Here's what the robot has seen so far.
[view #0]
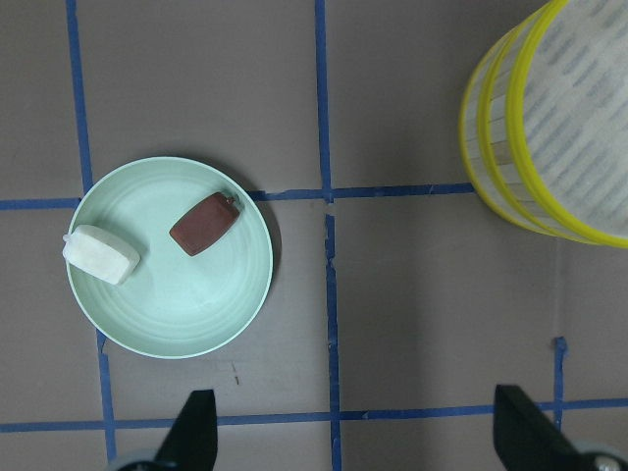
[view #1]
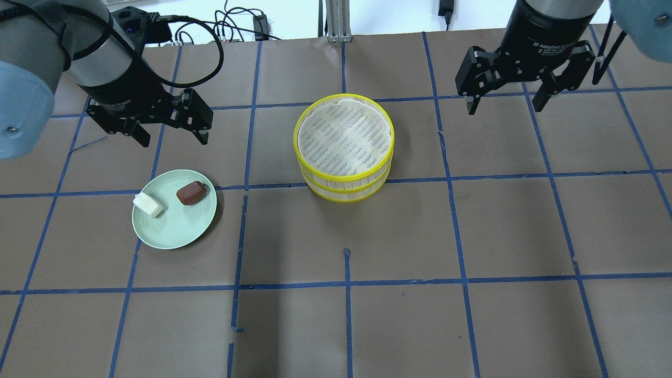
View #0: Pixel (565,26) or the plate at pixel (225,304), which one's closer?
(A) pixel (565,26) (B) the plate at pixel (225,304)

A

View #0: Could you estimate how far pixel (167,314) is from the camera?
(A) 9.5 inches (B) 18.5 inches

B

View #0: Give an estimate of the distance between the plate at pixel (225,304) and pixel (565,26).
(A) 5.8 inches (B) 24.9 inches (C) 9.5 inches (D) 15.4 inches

D

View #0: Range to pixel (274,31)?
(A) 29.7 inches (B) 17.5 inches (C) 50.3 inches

B

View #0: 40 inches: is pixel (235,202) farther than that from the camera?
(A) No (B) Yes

A

